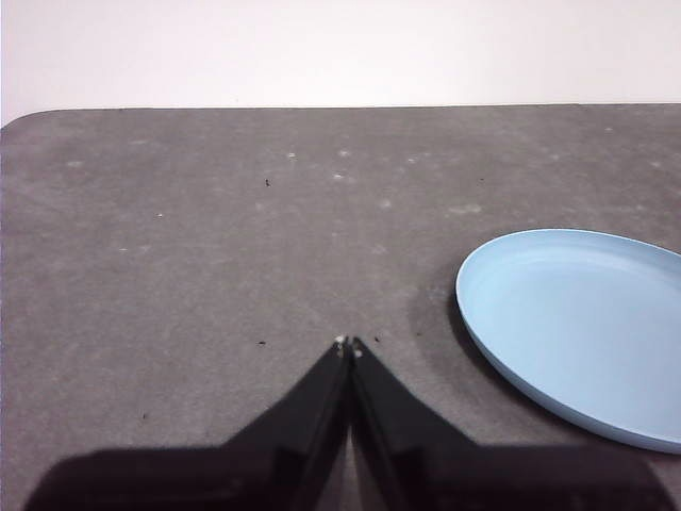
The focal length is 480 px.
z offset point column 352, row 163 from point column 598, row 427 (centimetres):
33.3
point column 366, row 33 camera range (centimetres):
70.7
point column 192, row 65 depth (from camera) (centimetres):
69.9
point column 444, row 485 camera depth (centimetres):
5.2
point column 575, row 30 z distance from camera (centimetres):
74.3
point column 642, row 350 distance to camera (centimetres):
30.2
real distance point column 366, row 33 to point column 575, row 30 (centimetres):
32.3
